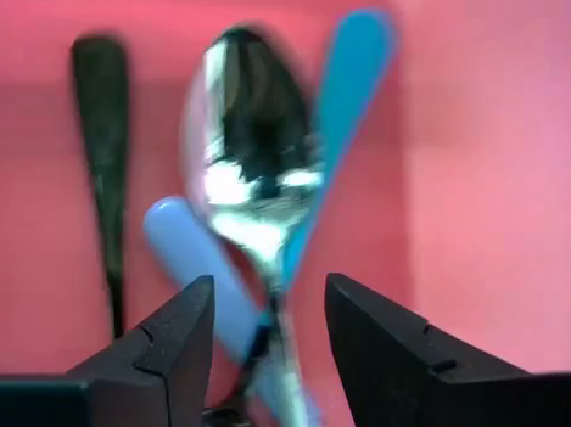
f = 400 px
**What's the range from the camera to the pink bin at [470, 223]?**
0.135 m

**Tell me how the hand must move, in its own frame, to be at the spoon at [253, 164].**
0.005 m to the left, then 0.032 m up, then 0.015 m forward

**Determine whether the pink bin at [470, 223] is positioned to the right of the gripper in the frame. (Y/N)**
Y

